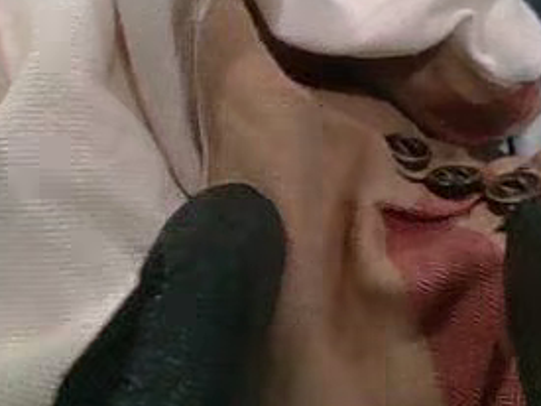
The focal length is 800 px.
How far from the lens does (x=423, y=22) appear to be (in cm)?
14.4

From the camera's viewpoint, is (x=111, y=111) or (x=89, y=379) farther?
(x=111, y=111)

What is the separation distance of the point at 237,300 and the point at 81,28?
6.1 centimetres

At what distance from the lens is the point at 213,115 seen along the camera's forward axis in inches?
4.82

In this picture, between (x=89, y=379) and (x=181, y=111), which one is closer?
(x=89, y=379)

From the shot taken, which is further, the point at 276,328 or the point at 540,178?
the point at 540,178

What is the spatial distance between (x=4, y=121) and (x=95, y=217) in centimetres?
1.8

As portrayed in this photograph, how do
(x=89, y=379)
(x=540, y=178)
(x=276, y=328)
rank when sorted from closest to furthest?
(x=89, y=379) < (x=276, y=328) < (x=540, y=178)

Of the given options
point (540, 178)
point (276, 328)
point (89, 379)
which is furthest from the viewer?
point (540, 178)

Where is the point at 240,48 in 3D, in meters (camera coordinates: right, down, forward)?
(-0.005, -0.024, 0.126)

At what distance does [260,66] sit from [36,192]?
39 millimetres

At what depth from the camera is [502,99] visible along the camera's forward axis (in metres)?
0.149

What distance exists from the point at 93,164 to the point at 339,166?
0.036 meters

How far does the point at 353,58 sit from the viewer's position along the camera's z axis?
147mm

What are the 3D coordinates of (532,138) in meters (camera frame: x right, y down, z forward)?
(0.056, -0.014, 0.168)

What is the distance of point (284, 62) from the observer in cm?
14.1

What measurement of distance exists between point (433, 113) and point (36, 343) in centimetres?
8.3

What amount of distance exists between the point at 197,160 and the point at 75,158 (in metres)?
0.021

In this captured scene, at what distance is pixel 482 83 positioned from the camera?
14.7cm

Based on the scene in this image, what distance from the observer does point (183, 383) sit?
67 mm

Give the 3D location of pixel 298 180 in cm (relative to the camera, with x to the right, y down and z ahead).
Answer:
(0.4, -0.3, 11.3)

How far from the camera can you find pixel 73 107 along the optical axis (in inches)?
4.46

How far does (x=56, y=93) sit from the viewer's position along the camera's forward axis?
0.113m
